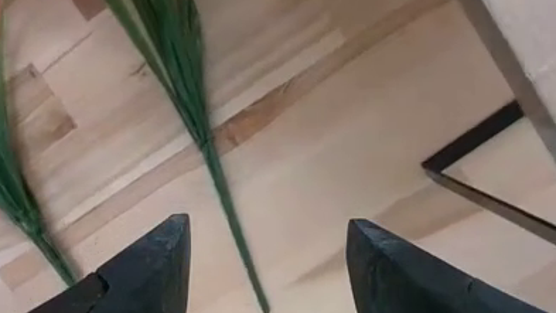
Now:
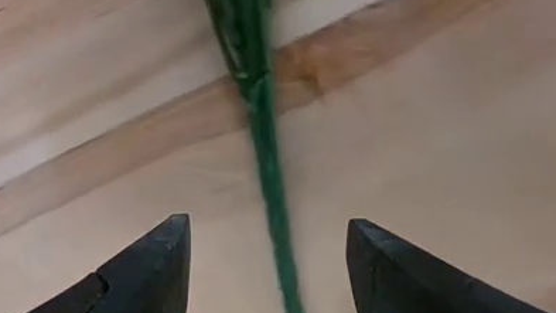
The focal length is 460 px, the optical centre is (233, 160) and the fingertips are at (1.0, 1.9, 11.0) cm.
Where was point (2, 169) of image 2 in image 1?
[102, 194]
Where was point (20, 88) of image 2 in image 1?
[107, 159]
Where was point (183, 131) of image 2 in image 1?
[179, 168]
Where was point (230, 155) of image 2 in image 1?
[201, 177]
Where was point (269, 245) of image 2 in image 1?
[225, 216]
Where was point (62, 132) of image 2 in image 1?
[127, 175]
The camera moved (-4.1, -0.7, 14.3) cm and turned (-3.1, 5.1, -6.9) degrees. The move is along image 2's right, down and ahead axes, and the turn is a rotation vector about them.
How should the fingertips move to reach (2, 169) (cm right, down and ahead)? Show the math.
Same point in image 1: (102, 194)
Lens distortion: small
Corrected for the turn = (102, 194) rotated by (3.1, -5.1, 6.9) degrees = (55, 151)
Disparity in x = 55 - 2 = 53 px
Pixels from centre = 55 - 233 = -178 px
Depth = (focal length * move right - pixels from centre * move ahead) / disparity = (460 * (-4.1) - (-178) * 14.3) / 53 = (-1886 - (-2545.4)) / 53 = 659.4 / 53 = 12.4 cm
Right of the camera = (x - centre x) * depth / focal length = (2 - 233) * 12.4 / 460 = -6.2 cm
Down from the camera = (y - centre y) * depth / focal length = (169 - 160) * 12.4 / 460 = 0.2 cm
Offset = (right, down, depth) - fingertips = (-6.2, 0.2, 12.4) - (1.0, 1.9, 11.0) = (-7.2, -1.7, 1.4) cm
Between the fingers? no
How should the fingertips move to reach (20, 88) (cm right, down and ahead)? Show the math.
Same point in image 1: (107, 159)
Lens distortion: small
Corrected for the turn = (107, 159) rotated by (3.1, -5.1, 6.9) degrees = (64, 116)
Disparity in x = 64 - 20 = 44 px
Pixels from centre = 64 - 233 = -169 px
Depth = (focal length * move right - pixels from centre * move ahead) / disparity = (460 * (-4.1) - (-169) * 14.3) / 44 = (-1886 - (-2416.7)) / 44 = 530.7 / 44 = 12.1 cm
Right of the camera = (x - centre x) * depth / focal length = (20 - 233) * 12.1 / 460 = -5.6 cm
Down from the camera = (y - centre y) * depth / focal length = (88 - 160) * 12.1 / 460 = -1.9 cm
Offset = (right, down, depth) - fingertips = (-5.6, -1.9, 12.1) - (1.0, 1.9, 11.0) = (-6.6, -3.8, 1.1) cm
Between the fingers? no
